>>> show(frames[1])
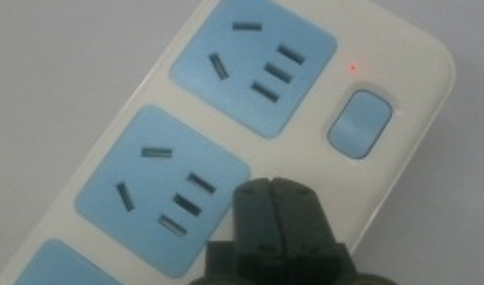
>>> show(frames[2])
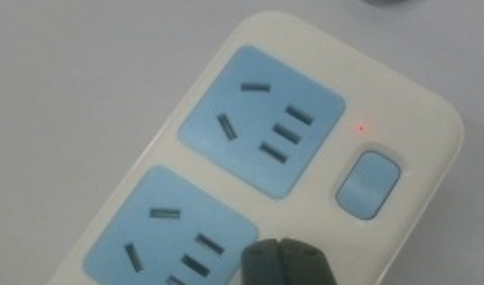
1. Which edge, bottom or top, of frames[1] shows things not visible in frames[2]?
bottom
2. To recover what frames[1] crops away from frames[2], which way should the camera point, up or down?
up
